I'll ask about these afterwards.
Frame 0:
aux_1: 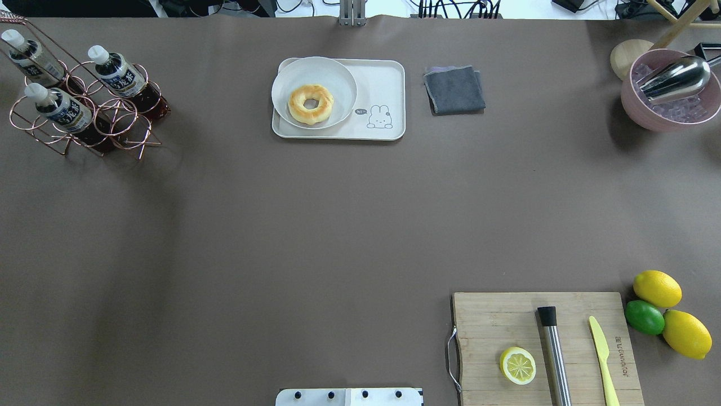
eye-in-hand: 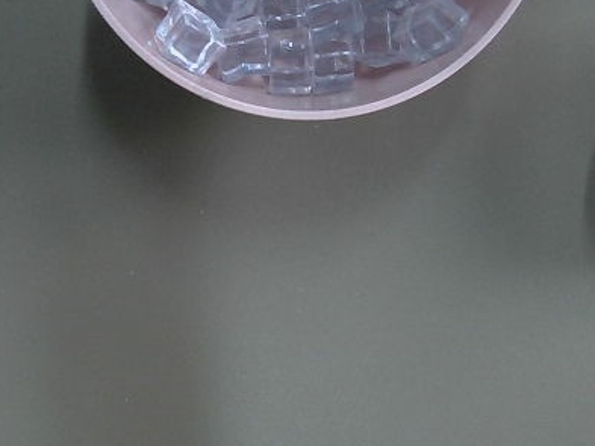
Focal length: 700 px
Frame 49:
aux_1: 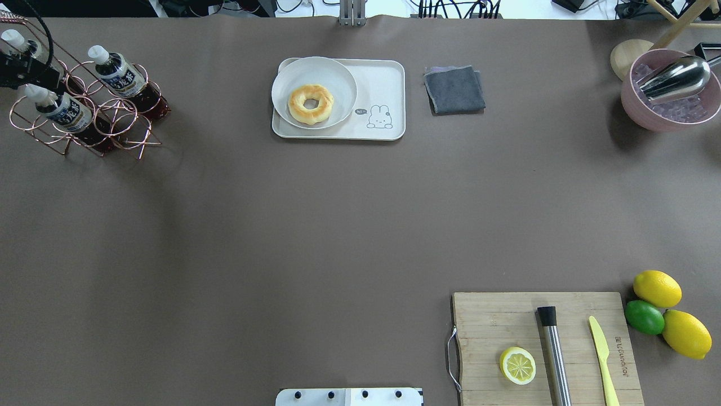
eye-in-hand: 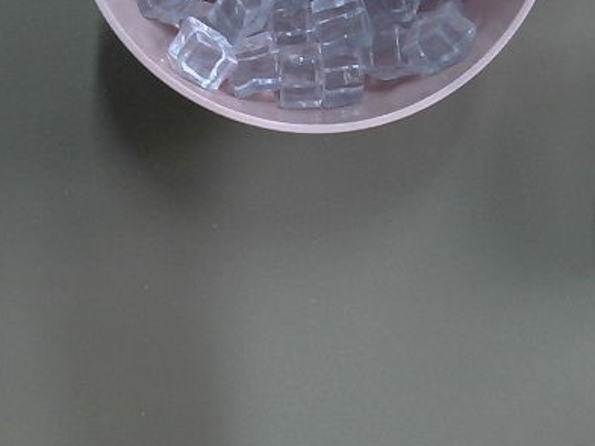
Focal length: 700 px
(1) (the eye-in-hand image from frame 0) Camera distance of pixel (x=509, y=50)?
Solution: 374 mm
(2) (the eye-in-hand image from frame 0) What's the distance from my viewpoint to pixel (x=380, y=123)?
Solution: 373 mm
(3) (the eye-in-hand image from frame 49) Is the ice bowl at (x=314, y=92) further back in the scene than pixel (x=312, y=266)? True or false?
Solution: false
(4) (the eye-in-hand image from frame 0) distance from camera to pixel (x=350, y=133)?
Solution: 373 mm
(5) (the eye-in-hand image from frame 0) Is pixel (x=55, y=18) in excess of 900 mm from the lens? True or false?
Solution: false
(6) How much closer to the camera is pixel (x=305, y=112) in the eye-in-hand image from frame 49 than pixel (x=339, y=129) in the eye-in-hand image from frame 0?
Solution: 55 mm
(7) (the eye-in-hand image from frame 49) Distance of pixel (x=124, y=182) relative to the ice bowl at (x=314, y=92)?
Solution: 117 mm
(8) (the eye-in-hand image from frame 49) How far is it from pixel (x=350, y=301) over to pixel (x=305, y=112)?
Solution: 115 mm
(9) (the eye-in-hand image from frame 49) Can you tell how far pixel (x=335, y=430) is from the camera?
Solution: 384 mm
